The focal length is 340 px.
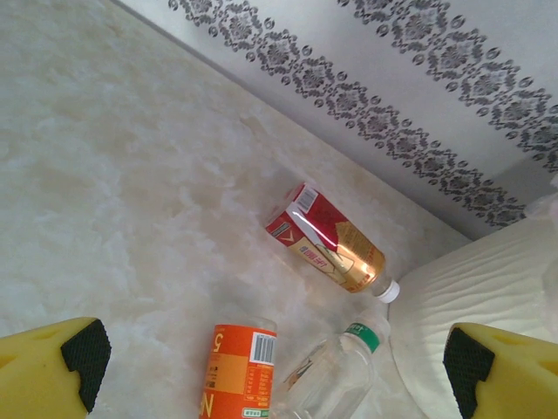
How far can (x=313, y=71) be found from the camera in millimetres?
476

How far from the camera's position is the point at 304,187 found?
0.39 m

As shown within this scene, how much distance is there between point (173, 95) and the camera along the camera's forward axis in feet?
1.45

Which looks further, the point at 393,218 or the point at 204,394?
the point at 393,218

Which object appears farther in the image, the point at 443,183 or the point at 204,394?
the point at 443,183

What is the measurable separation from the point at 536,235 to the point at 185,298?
0.34m

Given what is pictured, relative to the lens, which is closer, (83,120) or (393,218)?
(83,120)

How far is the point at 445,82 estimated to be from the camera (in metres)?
0.44

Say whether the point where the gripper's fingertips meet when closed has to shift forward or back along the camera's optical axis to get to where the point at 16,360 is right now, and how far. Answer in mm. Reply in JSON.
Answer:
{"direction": "back", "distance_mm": 26}

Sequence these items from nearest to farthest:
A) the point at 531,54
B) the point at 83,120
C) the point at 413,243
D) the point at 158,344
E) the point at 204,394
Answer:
the point at 204,394
the point at 158,344
the point at 83,120
the point at 531,54
the point at 413,243

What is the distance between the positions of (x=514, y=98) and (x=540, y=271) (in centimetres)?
25.2

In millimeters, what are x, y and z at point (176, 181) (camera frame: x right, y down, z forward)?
(-110, -35, 391)

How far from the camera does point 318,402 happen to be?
1.034 ft

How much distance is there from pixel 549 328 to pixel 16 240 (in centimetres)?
44.5

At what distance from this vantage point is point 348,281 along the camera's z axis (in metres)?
0.40

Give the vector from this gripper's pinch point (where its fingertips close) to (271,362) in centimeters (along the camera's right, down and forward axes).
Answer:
(-0.2, 9.6, 20.2)

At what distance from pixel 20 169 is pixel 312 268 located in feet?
1.07

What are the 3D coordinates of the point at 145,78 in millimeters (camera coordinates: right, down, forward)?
(-162, -170, 431)

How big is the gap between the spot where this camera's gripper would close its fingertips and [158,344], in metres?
0.26

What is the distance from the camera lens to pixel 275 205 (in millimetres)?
445

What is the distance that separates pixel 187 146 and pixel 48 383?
37.0cm

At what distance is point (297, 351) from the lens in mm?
373

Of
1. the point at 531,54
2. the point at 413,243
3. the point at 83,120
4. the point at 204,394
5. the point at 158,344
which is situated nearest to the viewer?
the point at 204,394

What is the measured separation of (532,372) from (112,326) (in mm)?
310

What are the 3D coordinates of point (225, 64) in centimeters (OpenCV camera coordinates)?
(-7.0, -21.7, 50.1)

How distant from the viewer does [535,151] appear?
485mm

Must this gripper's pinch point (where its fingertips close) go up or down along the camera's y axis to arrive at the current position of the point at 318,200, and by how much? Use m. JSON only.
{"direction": "up", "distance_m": 0.048}
